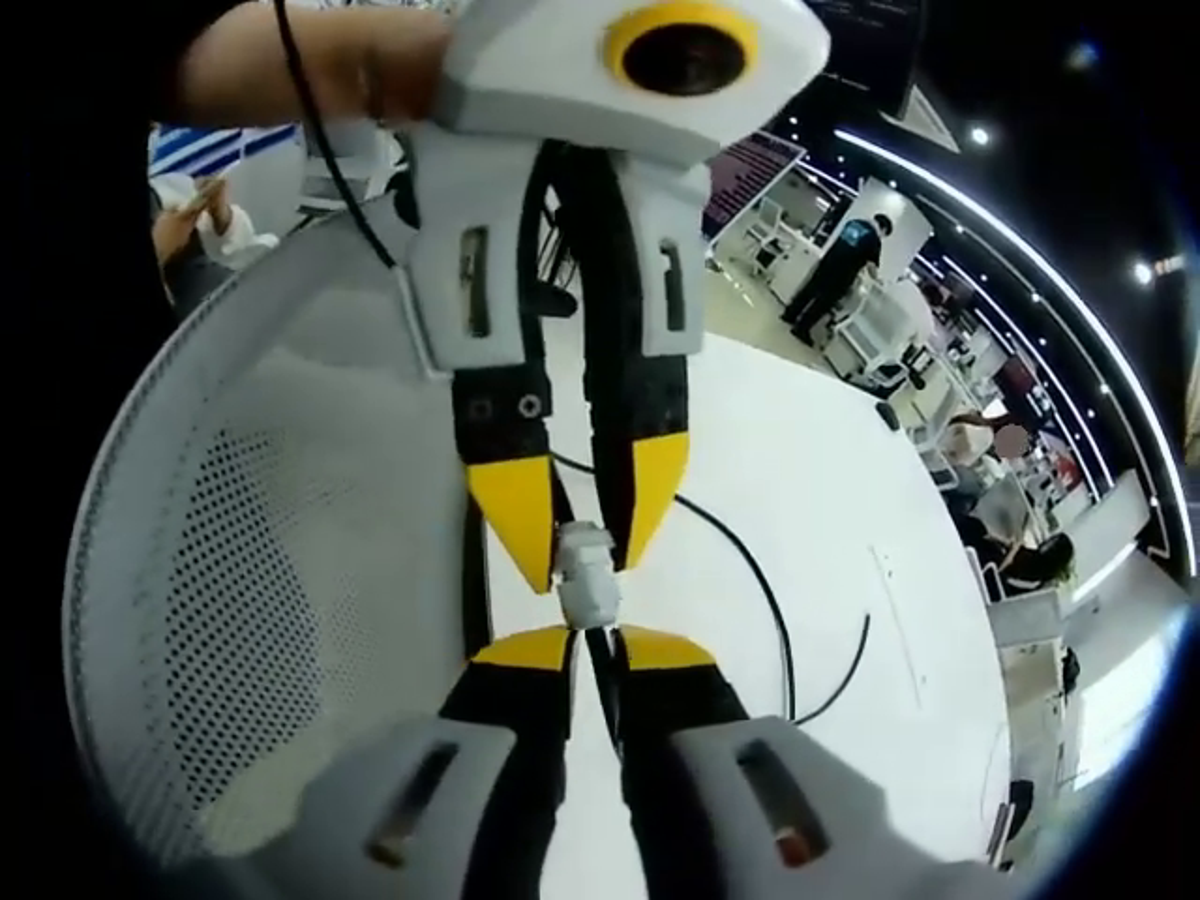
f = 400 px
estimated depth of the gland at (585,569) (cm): 11
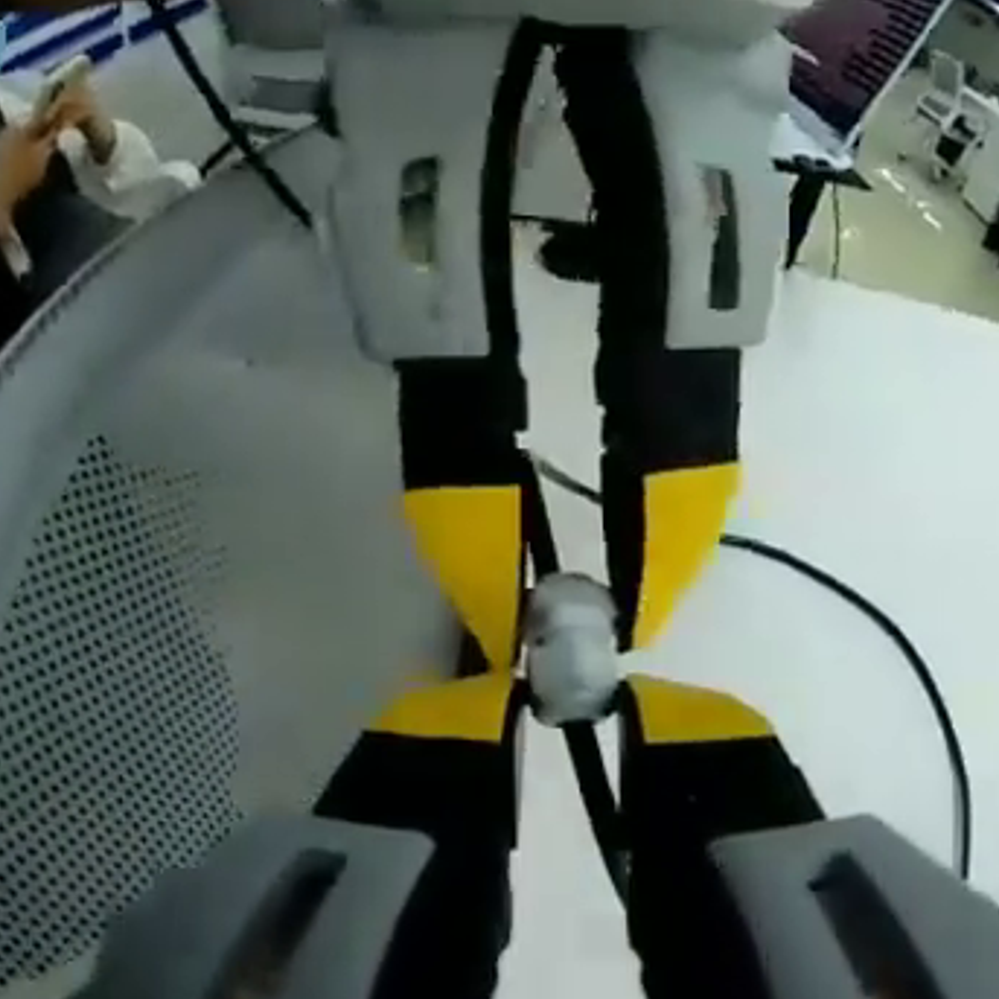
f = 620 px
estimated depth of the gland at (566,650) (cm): 11
